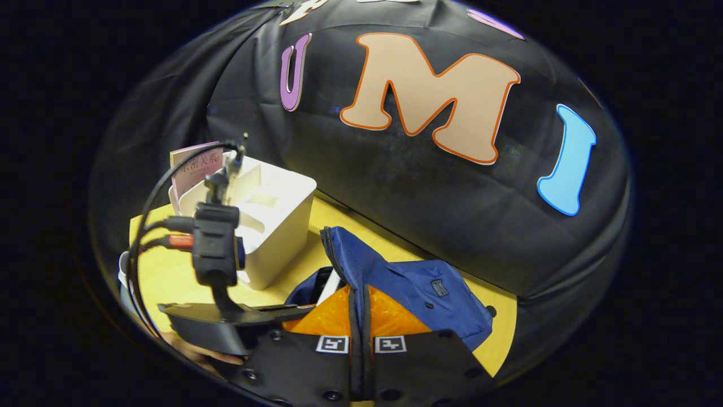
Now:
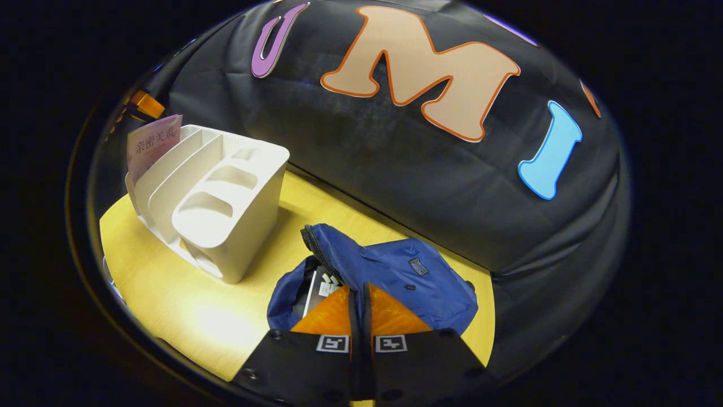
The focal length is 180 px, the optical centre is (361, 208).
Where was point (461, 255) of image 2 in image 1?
[487, 280]
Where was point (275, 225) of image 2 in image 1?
[304, 246]
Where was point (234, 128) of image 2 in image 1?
[272, 158]
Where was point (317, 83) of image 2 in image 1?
[338, 118]
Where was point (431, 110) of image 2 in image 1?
[442, 137]
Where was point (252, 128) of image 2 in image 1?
[288, 158]
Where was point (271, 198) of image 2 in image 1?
[301, 221]
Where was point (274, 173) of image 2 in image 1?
[304, 199]
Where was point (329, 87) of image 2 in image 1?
[349, 122]
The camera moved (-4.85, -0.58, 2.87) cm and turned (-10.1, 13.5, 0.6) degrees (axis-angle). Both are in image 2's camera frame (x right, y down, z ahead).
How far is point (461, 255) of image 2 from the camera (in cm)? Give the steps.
In image 1: (487, 280)
Lens distortion: too large to triangulate
Estimated depth ≈ 53.6 cm
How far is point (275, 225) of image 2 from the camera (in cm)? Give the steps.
In image 1: (304, 246)
Lens distortion: too large to triangulate
Estimated depth ≈ 38.8 cm
